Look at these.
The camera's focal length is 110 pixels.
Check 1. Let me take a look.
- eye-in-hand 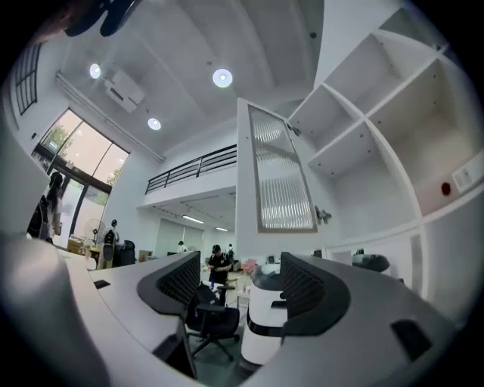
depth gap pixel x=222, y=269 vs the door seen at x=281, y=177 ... 190.8 centimetres.
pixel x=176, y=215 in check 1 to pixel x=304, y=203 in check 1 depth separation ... 459.0 centimetres.
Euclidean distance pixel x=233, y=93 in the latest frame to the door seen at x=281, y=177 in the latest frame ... 433.6 centimetres.
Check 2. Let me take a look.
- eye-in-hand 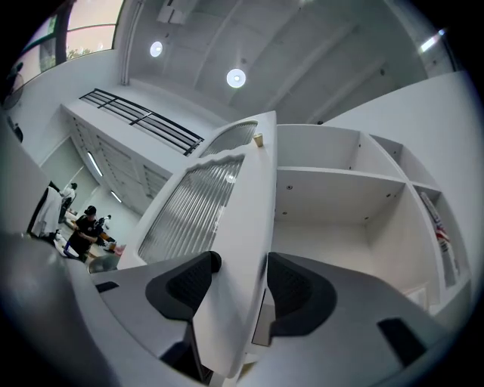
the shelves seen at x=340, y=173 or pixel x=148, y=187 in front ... The shelves seen at x=340, y=173.
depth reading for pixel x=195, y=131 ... 271.4 centimetres.
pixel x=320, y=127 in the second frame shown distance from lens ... 38.0 centimetres.
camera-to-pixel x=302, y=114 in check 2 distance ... 306.2 centimetres.
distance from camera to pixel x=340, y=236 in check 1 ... 33.9 centimetres.
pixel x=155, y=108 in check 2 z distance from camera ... 228.3 centimetres.
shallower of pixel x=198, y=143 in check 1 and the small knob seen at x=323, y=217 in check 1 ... The small knob seen at x=323, y=217 in check 1.
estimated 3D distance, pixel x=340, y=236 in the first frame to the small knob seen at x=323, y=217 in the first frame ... 12.8 centimetres.
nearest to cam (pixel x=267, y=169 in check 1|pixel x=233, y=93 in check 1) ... Pixel x=267, y=169 in check 1.
